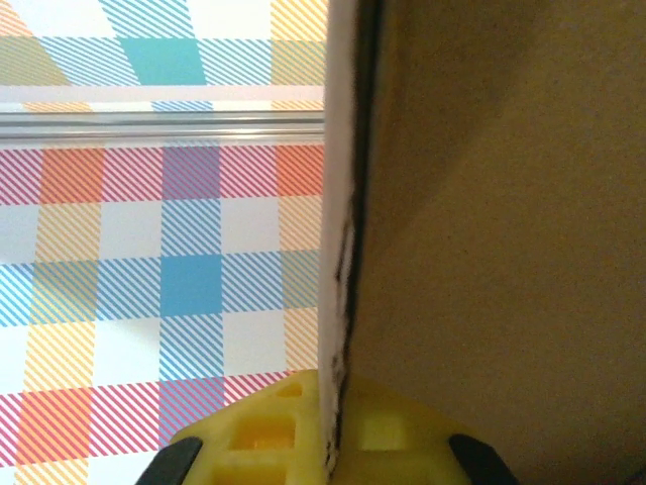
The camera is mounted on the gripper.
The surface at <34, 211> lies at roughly 571 millimetres from the camera.
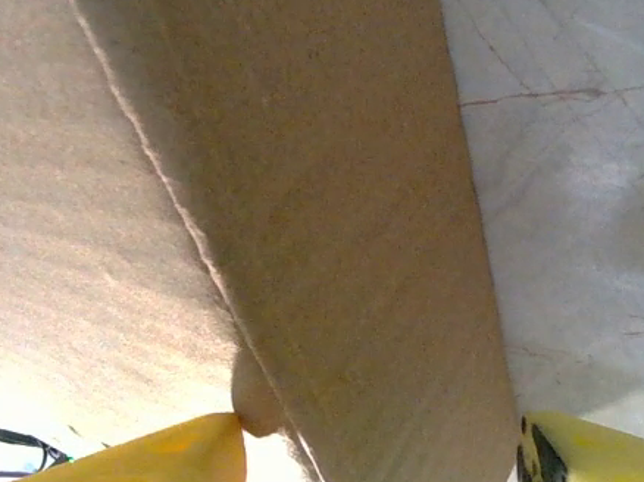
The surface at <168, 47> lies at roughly 54 millimetres from the camera.
